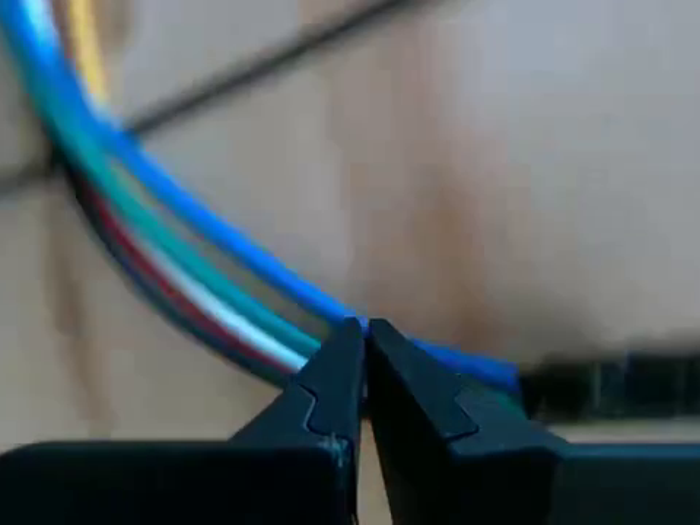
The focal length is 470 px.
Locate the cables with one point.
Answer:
(169, 239)

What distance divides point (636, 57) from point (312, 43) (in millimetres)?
69

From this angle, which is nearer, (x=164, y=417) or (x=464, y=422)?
(x=464, y=422)

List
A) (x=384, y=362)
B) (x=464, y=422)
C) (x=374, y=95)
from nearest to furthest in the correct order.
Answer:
(x=464, y=422) < (x=384, y=362) < (x=374, y=95)

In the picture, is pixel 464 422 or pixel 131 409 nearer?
pixel 464 422

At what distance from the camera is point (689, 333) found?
10.3 cm

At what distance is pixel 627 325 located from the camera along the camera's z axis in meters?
0.104

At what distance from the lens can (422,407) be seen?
2.64 inches

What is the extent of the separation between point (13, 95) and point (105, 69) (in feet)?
0.099

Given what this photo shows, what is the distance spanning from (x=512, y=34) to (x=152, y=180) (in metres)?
0.091

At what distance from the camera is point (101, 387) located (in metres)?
0.127

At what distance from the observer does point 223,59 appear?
11.4cm

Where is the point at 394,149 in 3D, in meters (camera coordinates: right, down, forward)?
(0.010, -0.026, 0.109)

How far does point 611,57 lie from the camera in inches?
3.97

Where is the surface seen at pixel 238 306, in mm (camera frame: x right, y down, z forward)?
(-28, 11, 115)

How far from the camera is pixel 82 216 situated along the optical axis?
12.4 cm

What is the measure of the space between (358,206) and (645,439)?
0.081 metres

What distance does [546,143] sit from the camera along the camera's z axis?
0.341ft
